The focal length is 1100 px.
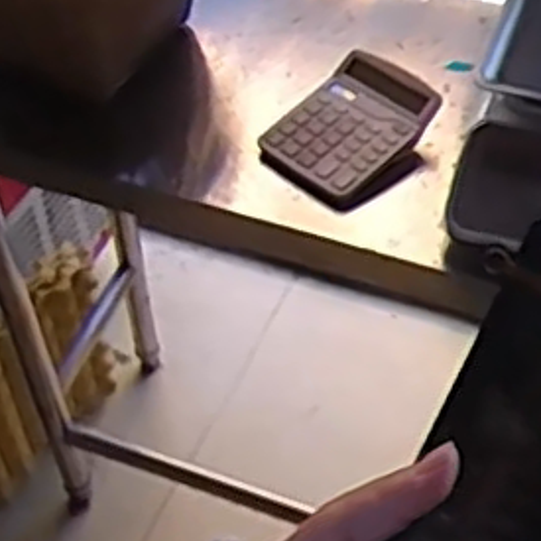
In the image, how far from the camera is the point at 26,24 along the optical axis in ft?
3.375

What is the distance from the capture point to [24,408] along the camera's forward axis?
1640 mm

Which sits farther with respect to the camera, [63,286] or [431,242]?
[63,286]

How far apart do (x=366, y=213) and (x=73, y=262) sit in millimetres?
770

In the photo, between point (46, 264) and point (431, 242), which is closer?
point (431, 242)

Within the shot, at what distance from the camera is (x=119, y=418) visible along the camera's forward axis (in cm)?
202.9

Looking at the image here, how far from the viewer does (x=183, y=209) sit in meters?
1.033

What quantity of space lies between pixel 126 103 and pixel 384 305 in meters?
0.770

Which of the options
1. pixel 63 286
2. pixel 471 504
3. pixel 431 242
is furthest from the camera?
pixel 63 286

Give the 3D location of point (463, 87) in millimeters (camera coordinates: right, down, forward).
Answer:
(195, -184, 1089)

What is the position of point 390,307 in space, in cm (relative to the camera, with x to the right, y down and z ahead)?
(21.1, 6.5, 193.4)

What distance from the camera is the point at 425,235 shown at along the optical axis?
0.961m

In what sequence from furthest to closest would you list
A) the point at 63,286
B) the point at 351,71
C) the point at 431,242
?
the point at 63,286
the point at 351,71
the point at 431,242

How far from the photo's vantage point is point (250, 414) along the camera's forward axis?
1987 millimetres

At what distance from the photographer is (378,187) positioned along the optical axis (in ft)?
3.316

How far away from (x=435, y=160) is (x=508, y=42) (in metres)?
0.151

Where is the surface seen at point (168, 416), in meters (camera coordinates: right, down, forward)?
(-0.179, 0.255, 2.008)

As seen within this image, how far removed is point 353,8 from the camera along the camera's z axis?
1177 mm

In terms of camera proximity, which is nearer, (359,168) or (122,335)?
(359,168)

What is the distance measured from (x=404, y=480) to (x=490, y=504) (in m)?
0.035

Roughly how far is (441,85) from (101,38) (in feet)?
1.109

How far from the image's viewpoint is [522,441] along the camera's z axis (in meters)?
0.421

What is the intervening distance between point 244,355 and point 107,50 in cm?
102.0
